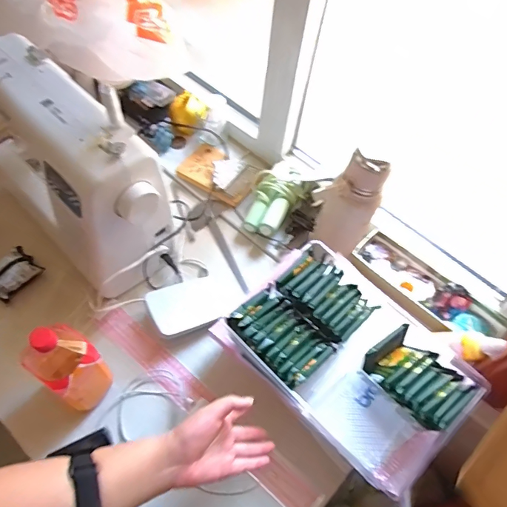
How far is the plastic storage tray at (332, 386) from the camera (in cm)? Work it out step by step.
Edges: (274, 272), (446, 444)
True size ≈ 35.3 cm
Size in the image = sqrt((446 - 274)^2 + (444 - 272)^2) = 243 px
Focal length ≈ 420 px
Distance from the camera = focal length * true size / size in the image = 420 * 35.3 / 243 = 61.0 cm
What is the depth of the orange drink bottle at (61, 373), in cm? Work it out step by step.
Edges: (31, 331), (105, 396)
True size ≈ 14.6 cm
Size in the image = sqrt((105 - 31)^2 + (396 - 331)^2) = 98 px
Distance from the camera = focal length * true size / size in the image = 420 * 14.6 / 98 = 62.6 cm
